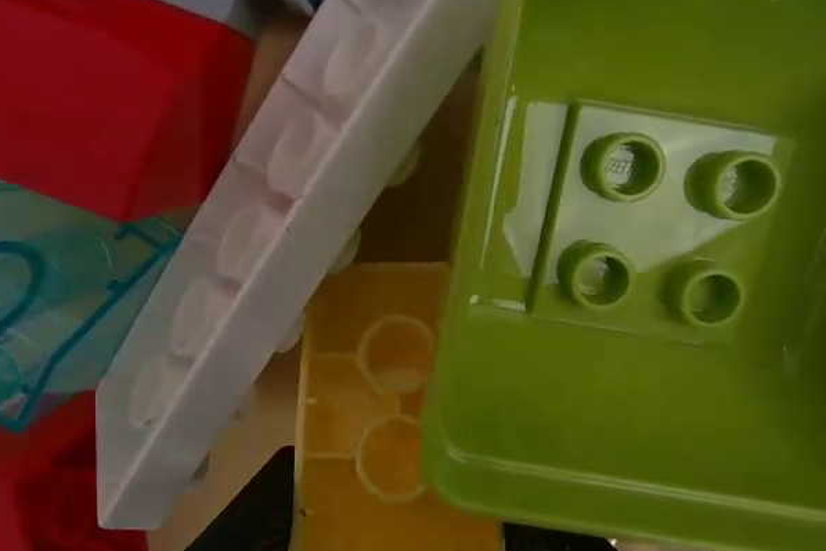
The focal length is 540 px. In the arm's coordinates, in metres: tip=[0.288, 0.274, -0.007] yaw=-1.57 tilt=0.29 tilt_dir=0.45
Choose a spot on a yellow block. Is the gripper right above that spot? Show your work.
Yellow block: at (371, 536)
Where the gripper would land: (398, 474)
Offset right in the picture ≈ -0.002 m
Offset up in the picture ≈ -0.001 m
Picture right, in the arm's axes = (cos(yaw), sin(yaw)) = (cos(-1.57), sin(-1.57)) = (0.001, -1.000)
Picture up, in the arm's axes = (-sin(yaw), cos(yaw)) = (1.000, 0.001)
Move = offset right × picture right + offset up × picture up = -0.002 × (0.001, -1.000) + (-0.001) × (1.000, 0.001) = (-0.001, 0.002) m
New position = tip + move = (0.288, 0.274) + (-0.001, 0.002) = (0.287, 0.276) m
Length of the move = √((-0.001)² + 0.002²) = 0.002 m
Lined up (within 0.02 m)? 0.002 < 0.02, so yes
